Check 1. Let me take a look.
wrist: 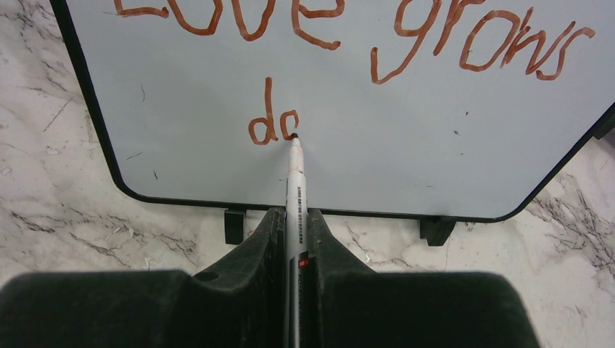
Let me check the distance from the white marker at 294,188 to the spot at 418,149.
4 inches.
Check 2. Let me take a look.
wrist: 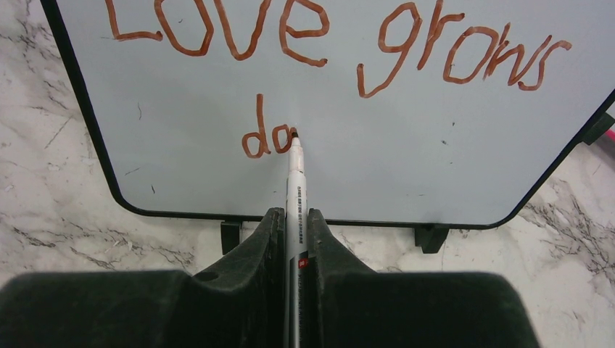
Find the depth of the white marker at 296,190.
6 inches.
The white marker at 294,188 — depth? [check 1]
6 inches.
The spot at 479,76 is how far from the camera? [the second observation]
7 inches.
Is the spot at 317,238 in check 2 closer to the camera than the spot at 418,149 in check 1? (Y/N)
Y.
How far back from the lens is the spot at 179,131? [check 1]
7 inches.
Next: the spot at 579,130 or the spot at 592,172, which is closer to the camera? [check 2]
The spot at 579,130.
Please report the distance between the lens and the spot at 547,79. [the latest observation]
7 inches.
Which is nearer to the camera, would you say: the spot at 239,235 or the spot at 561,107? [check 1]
The spot at 561,107.
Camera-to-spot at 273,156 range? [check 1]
8 inches.
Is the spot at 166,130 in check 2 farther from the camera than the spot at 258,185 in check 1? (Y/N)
N.
